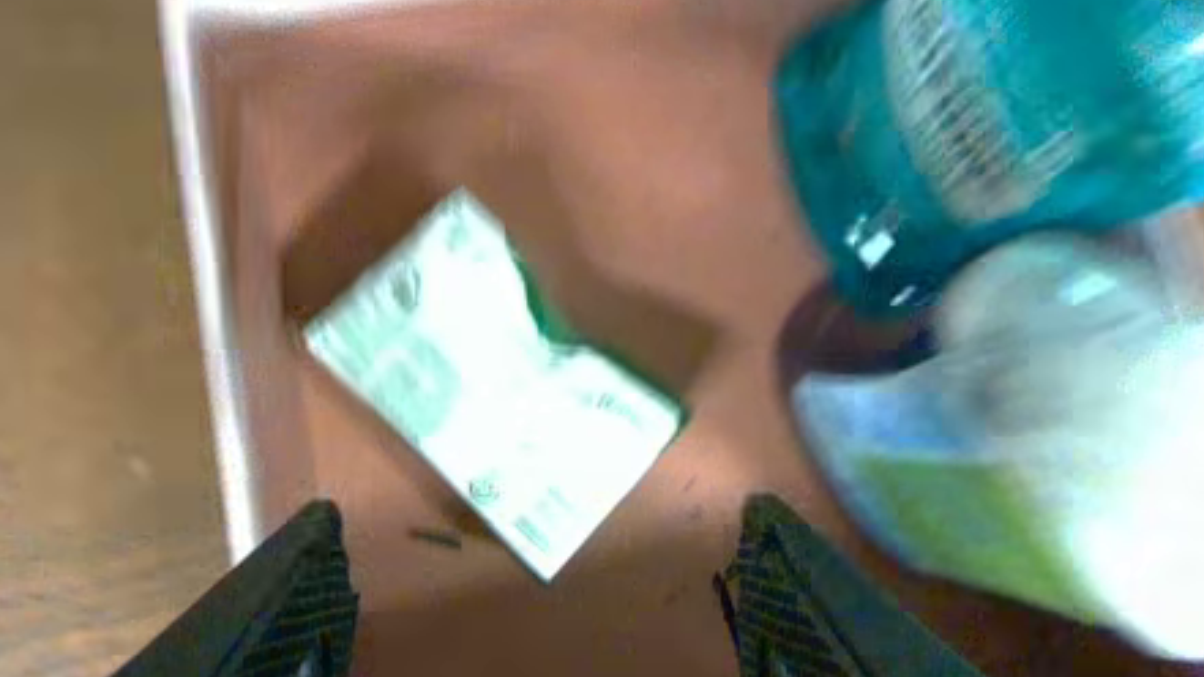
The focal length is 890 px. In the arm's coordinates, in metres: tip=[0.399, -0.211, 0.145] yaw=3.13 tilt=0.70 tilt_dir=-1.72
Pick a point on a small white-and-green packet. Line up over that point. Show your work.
Small white-and-green packet: at (490, 380)
Where the gripper would land: (489, 489)
Offset right in the image ~ 0.000 m
Offset up in the image ~ 0.026 m
Image right, in the arm's axes = (cos(yaw), sin(yaw)) = (cos(3.13), sin(3.13)) = (-1.000, 0.012)
Image up, in the arm's axes = (-sin(yaw), cos(yaw)) = (-0.012, -1.000)
Move = offset right * image right + offset up * image up = 0.000 * (-1.000, 0.012) + 0.026 * (-0.012, -1.000) = (0.000, -0.026) m
Target = tip + move = (0.399, -0.211) + (0.000, -0.026) = (0.399, -0.237) m
Length of the move = sqrt(0.000**2 + (-0.026)**2) = 0.026 m
Lined up already (within 0.02 m)? 0.026 >= 0.02, so no
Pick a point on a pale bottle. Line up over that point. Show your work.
Pale bottle: at (1068, 451)
Where the gripper would land: (489, 489)
Offset right in the image ~ 0.096 m
Offset up in the image ~ 0.009 m
Image right, in the arm's axes = (cos(yaw), sin(yaw)) = (cos(3.13), sin(3.13)) = (-1.000, 0.012)
Image up, in the arm's axes = (-sin(yaw), cos(yaw)) = (-0.012, -1.000)
Move = offset right * image right + offset up * image up = 0.096 * (-1.000, 0.012) + 0.009 * (-0.012, -1.000) = (-0.096, -0.008) m
Target = tip + move = (0.399, -0.211) + (-0.096, -0.008) = (0.303, -0.219) m
Length of the move = sqrt((-0.096)**2 + (-0.008)**2) = 0.096 m
Lined up already (within 0.02 m)? 0.096 >= 0.02, so no
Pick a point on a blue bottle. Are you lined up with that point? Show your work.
Blue bottle: at (1041, 64)
Where the gripper would land: (489, 489)
Offset right in the image ~ 0.095 m
Offset up in the image ~ 0.078 m
Image right, in the arm's axes = (cos(yaw), sin(yaw)) = (cos(3.13), sin(3.13)) = (-1.000, 0.012)
Image up, in the arm's axes = (-sin(yaw), cos(yaw)) = (-0.012, -1.000)
Move = offset right * image right + offset up * image up = 0.095 * (-1.000, 0.012) + 0.078 * (-0.012, -1.000) = (-0.096, -0.077) m
Target = tip + move = (0.399, -0.211) + (-0.096, -0.077) = (0.303, -0.288) m
Length of the move = sqrt((-0.096)**2 + (-0.077)**2) = 0.123 m
Lined up (within 0.02 m)? 0.123 >= 0.02, so no
